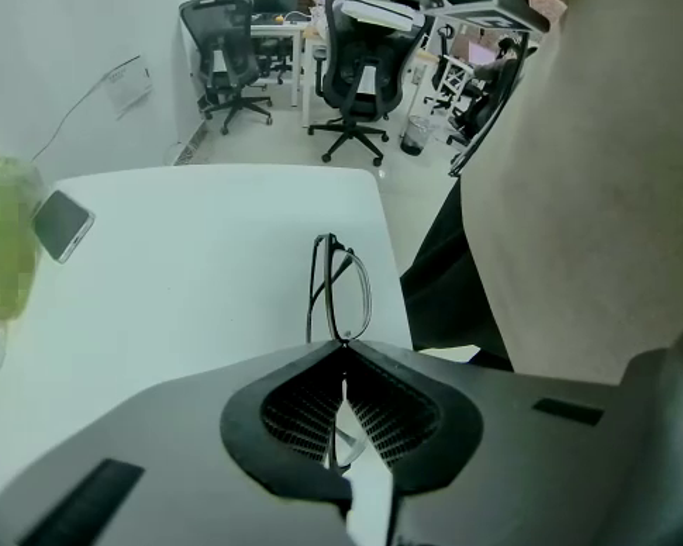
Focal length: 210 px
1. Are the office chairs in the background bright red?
No, they are black.
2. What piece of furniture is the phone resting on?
The white table
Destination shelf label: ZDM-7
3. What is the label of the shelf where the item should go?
ZDM-7
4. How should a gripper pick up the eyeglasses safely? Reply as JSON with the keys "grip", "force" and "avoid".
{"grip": "hold by the frame", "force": "gentle", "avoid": "pressing on the lenses or bending the arms"}
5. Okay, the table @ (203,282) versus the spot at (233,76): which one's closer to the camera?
The table @ (203,282) is closer.
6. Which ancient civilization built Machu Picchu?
The Inca
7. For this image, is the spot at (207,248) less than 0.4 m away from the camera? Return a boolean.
true
